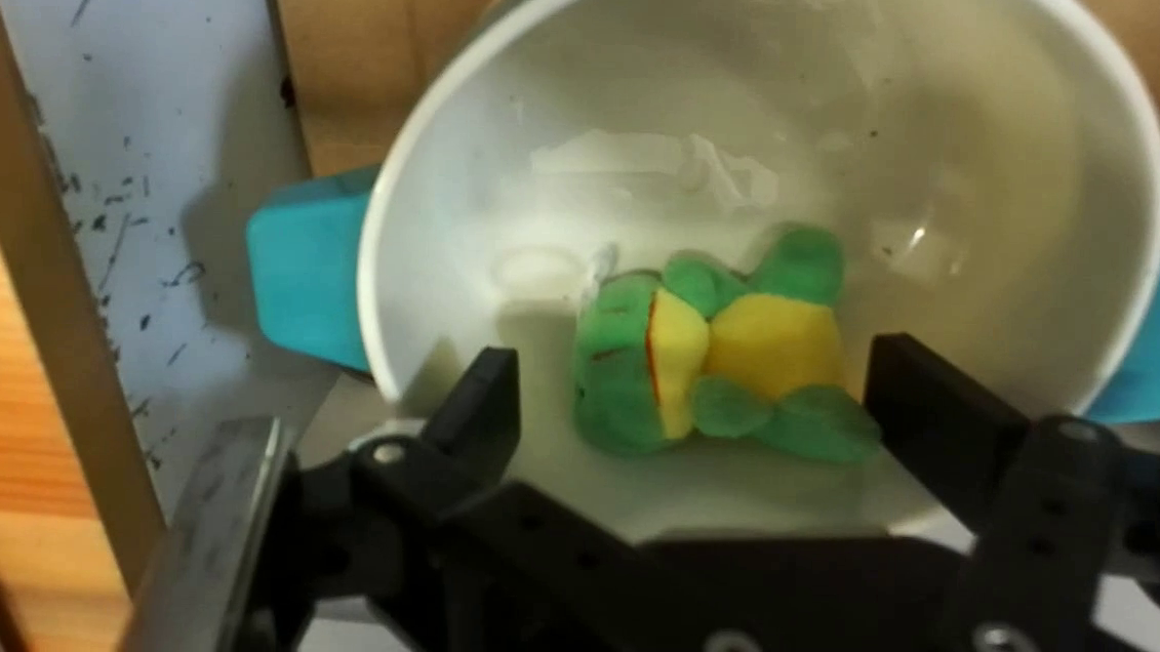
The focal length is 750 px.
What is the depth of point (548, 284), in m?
0.174
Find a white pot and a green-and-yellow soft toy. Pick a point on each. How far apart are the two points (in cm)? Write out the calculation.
White pot: at (833, 67), depth ≈ 14.9 cm
Green-and-yellow soft toy: at (730, 351), depth ≈ 16.1 cm
Gap across the image ≈ 6.0 cm
Depth gap = 16.1 - 14.9 = 1.2 cm
Total distance = √(gap across the image² + depth gap²) = √(6.0² + 1.2²) = 6.1 cm
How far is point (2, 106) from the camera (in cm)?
9.7
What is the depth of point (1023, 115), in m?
0.130
